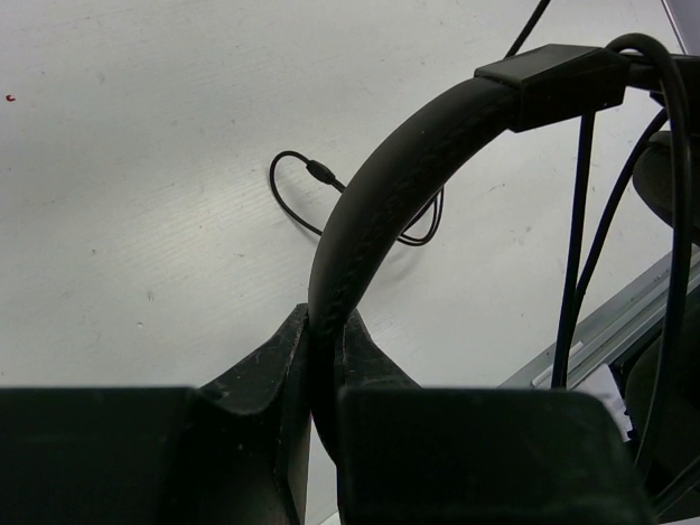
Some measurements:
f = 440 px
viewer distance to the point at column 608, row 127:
470 mm
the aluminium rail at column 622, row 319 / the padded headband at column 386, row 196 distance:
444 mm
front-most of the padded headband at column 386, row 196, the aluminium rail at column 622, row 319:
the padded headband
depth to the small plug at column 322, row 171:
338 mm
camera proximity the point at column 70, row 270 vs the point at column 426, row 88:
the point at column 70, row 270
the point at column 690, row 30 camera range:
548 mm
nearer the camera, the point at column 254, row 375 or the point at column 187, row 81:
the point at column 254, row 375
